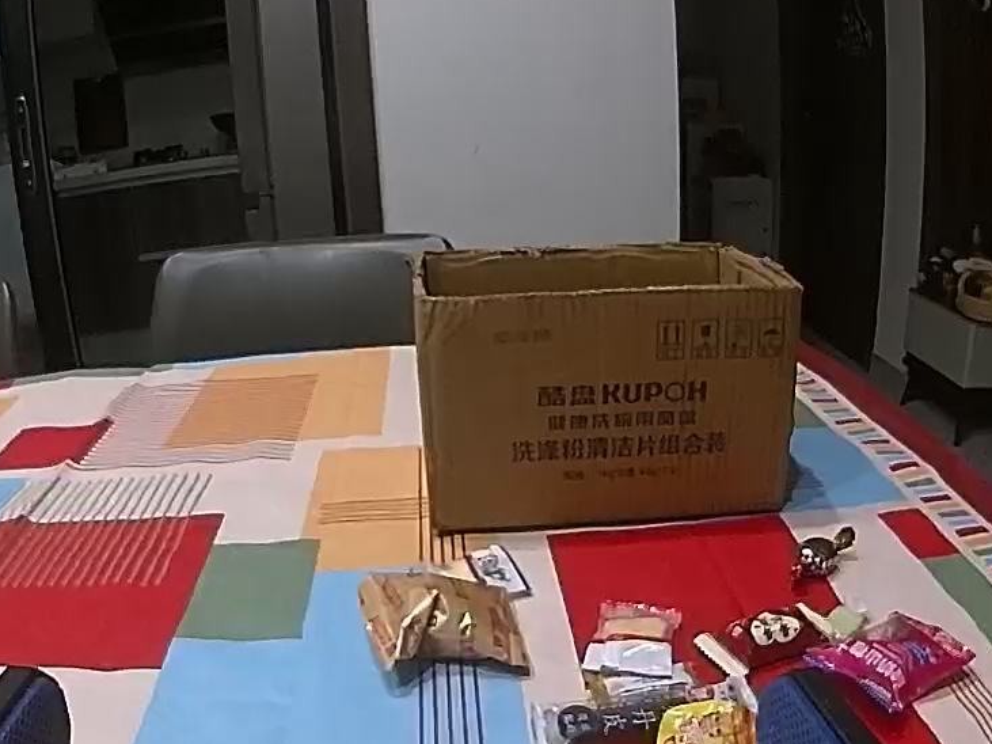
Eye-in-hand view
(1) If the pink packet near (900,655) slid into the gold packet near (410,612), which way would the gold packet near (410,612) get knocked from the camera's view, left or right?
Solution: left
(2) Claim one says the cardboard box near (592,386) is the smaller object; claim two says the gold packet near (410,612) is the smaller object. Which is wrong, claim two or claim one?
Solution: claim one
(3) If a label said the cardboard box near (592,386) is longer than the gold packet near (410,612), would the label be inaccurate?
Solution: no
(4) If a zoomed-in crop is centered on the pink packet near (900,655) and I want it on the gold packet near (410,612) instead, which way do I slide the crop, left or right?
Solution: left
